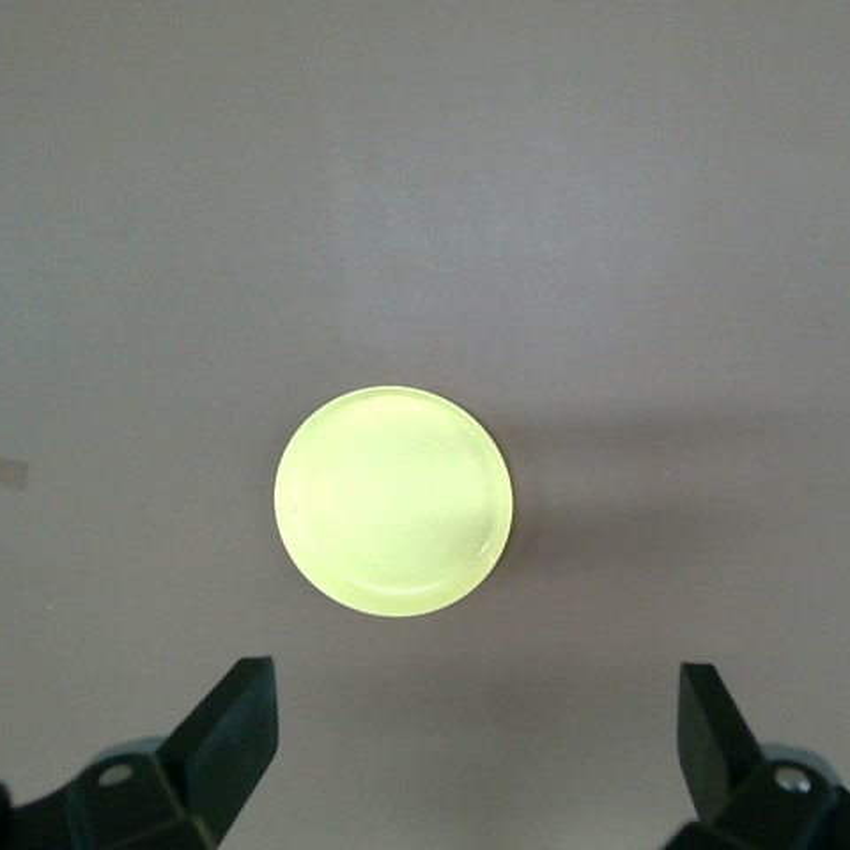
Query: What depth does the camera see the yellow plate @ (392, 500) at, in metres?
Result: I'd estimate 0.546m.
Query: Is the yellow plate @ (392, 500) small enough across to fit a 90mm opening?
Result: No.
